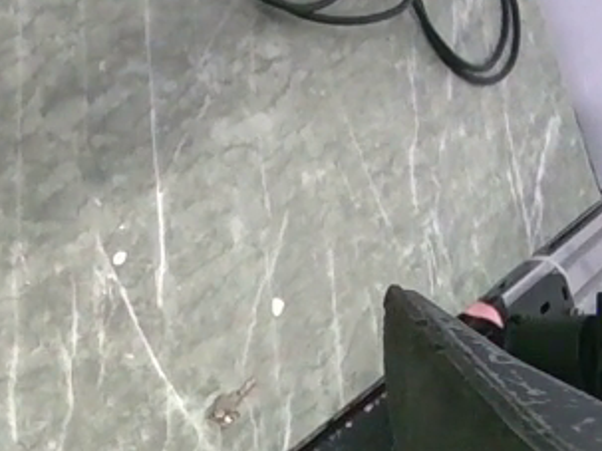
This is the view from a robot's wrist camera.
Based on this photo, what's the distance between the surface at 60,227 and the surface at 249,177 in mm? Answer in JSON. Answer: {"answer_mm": 126}
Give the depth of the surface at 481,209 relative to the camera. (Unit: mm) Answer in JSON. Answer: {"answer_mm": 647}
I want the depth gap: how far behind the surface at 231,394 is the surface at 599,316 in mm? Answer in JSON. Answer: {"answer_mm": 130}
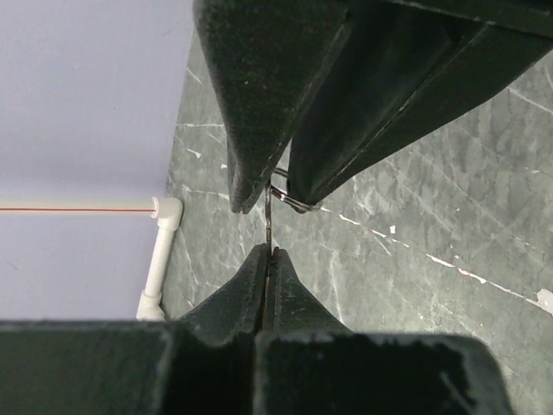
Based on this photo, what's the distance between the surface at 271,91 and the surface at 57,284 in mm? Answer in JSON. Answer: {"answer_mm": 678}
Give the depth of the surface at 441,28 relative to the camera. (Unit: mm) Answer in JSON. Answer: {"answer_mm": 73}
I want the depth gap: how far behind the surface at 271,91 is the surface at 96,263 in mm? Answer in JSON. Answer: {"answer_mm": 591}
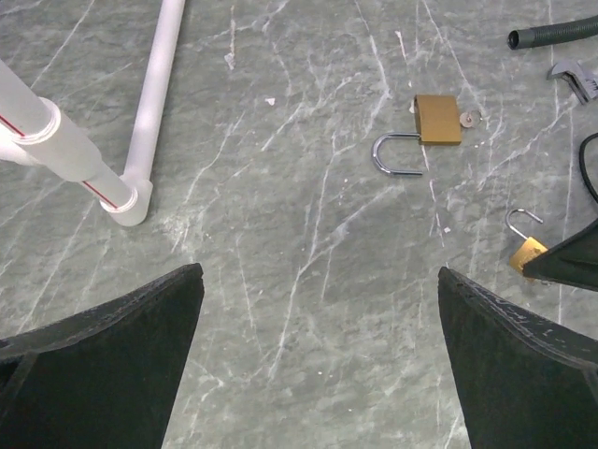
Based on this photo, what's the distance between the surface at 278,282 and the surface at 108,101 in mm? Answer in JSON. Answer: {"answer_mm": 291}
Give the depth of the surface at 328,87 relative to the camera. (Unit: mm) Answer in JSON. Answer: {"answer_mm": 504}
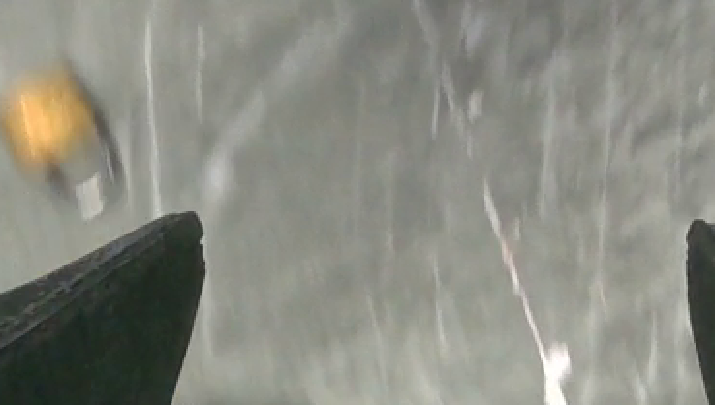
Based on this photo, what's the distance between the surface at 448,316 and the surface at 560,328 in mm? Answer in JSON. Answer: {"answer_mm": 53}
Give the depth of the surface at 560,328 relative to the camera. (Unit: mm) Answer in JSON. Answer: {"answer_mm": 385}
